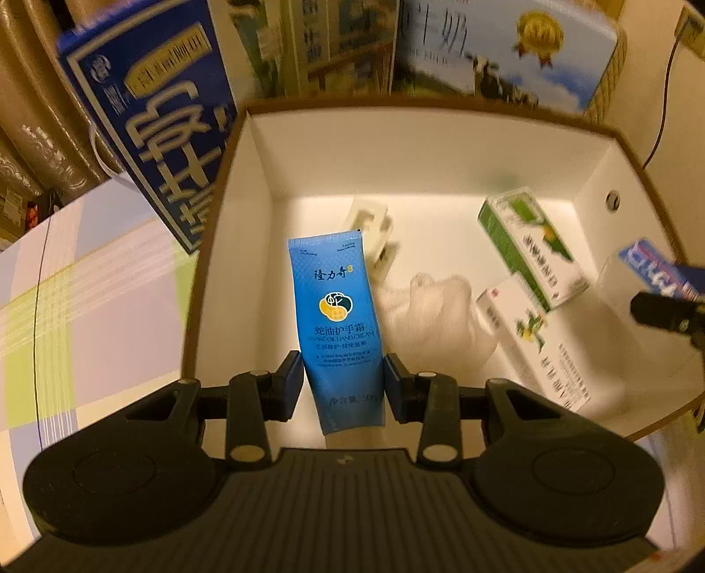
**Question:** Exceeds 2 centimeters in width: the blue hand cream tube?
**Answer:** Yep.

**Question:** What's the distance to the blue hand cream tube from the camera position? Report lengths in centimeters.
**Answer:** 16.7 centimeters.

